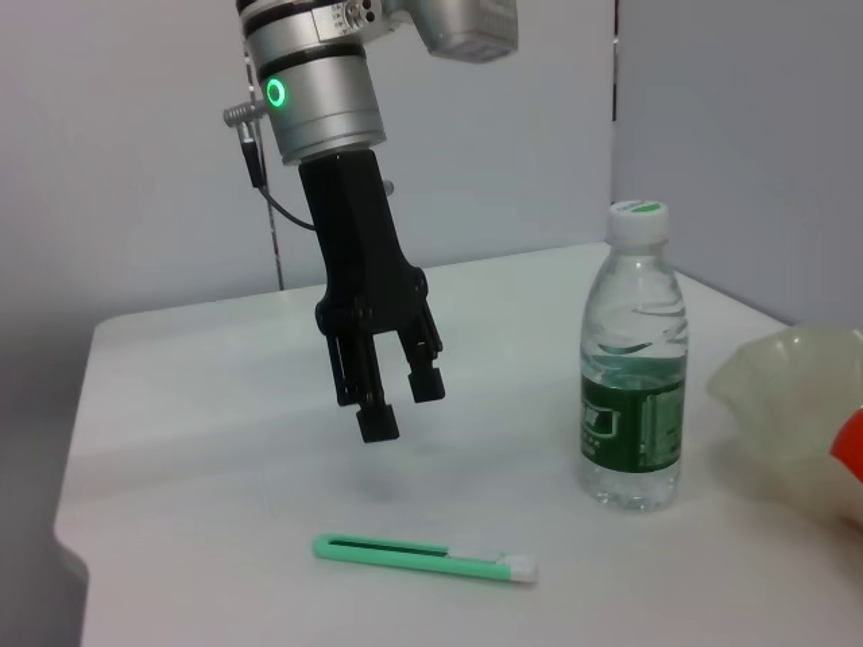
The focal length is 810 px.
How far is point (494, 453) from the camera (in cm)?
56.4
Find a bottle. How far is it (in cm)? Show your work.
Pixel: (634, 326)
Edge pixels: (631, 508), (637, 201)
Span in pixels = √((637 − 631)² + (508 − 201)²) = 307 px
Physical span ≈ 18.1 cm
Distance = focal length × physical span ÷ span in pixels = 810 × 18.1 ÷ 307 = 47.8 cm
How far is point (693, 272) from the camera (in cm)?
86.7
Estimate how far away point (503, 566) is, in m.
0.43
